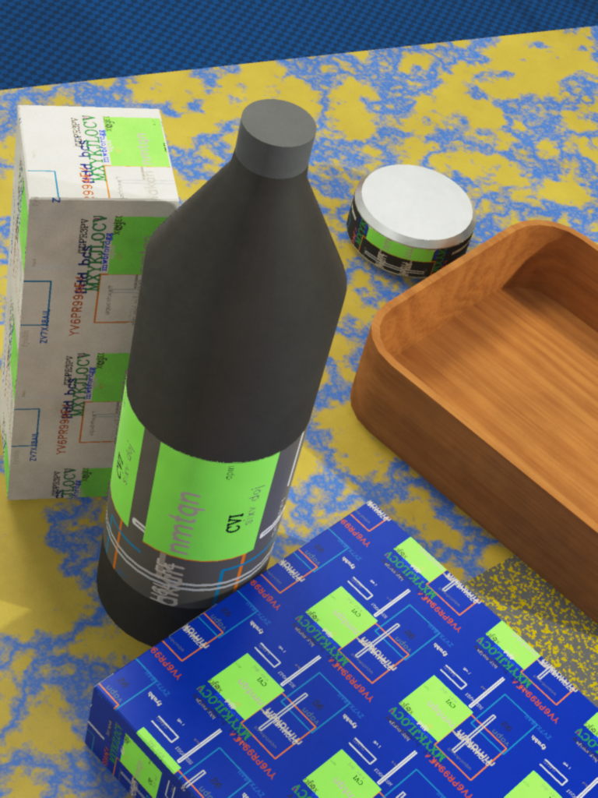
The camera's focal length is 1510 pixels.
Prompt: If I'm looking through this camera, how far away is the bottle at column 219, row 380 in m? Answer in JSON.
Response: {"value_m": 0.635}

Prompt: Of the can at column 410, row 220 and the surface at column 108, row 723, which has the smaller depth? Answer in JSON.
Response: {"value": "surface at column 108, row 723"}

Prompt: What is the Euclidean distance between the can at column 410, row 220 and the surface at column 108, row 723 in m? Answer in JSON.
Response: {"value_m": 0.434}

